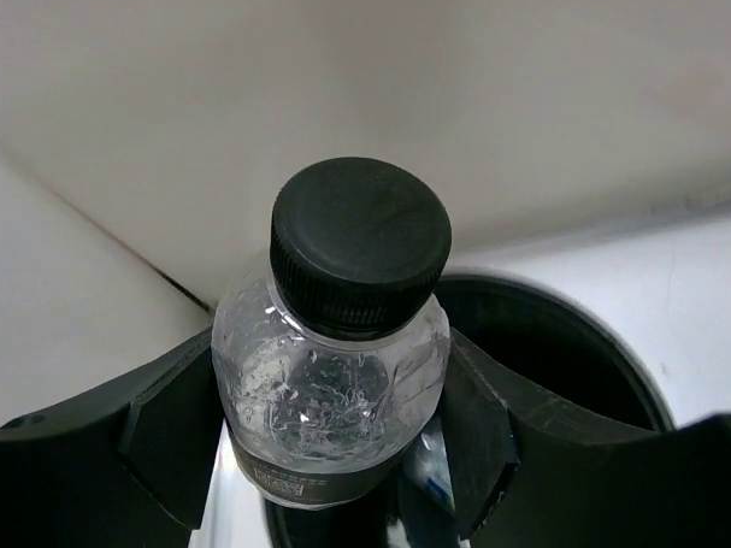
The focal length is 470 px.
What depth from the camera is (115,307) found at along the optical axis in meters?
0.553

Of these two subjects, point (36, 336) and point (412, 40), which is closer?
point (412, 40)

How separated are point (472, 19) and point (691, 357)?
0.411 meters

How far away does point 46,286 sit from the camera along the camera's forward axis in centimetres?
46.3

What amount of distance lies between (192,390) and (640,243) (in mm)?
606

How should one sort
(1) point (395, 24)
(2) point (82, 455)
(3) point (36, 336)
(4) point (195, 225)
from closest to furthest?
(2) point (82, 455)
(1) point (395, 24)
(3) point (36, 336)
(4) point (195, 225)

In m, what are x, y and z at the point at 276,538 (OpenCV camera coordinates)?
(-0.053, 0.159, 0.277)

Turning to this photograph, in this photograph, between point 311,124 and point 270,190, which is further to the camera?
point 270,190

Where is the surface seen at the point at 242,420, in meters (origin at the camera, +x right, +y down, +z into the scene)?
(-0.029, 0.034, 0.108)

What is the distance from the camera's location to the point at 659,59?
417 millimetres

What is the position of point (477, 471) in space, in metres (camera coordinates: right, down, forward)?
(0.023, 0.040, 0.095)

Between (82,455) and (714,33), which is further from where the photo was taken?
(714,33)

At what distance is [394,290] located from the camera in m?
0.086

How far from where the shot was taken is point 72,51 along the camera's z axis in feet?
1.181

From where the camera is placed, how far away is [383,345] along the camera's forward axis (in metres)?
0.100

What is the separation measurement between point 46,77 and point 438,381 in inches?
16.67

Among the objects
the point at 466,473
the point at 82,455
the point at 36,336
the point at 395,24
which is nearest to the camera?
the point at 82,455

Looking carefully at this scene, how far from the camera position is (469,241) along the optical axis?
0.642 meters

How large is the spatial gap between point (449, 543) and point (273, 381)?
0.433 meters

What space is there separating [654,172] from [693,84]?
0.123 m

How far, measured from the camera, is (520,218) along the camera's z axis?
60.6cm

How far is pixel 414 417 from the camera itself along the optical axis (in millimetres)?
115

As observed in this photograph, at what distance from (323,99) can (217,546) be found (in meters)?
0.524
